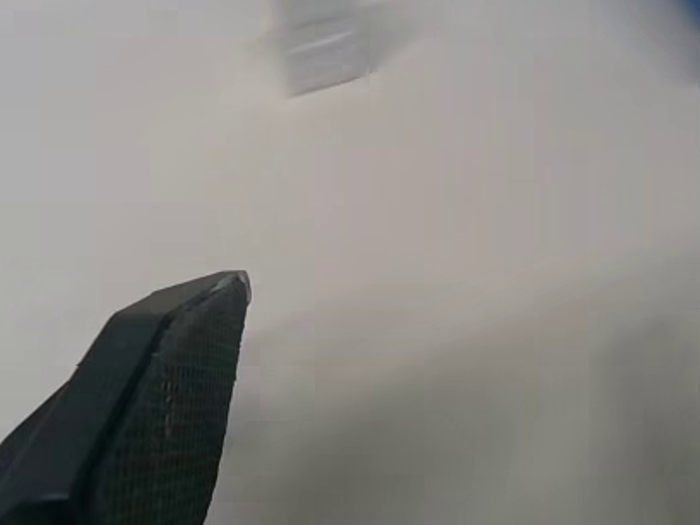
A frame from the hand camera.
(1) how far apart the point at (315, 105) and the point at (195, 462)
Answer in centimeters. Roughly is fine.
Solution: 11 centimeters.
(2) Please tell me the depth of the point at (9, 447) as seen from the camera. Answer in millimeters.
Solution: 67 millimeters.
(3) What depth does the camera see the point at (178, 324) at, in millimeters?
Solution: 80 millimeters.
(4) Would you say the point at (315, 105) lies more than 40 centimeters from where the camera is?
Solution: No.
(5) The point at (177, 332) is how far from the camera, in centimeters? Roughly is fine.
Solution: 8 centimeters.
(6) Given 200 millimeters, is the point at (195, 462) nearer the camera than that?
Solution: Yes.
